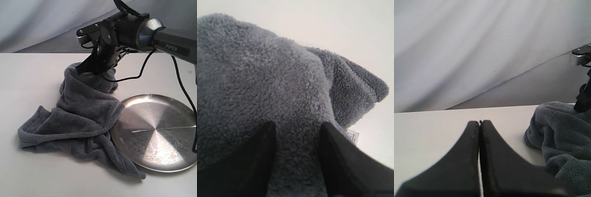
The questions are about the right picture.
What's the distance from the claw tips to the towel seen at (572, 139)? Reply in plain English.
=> I estimate 0.238 m.
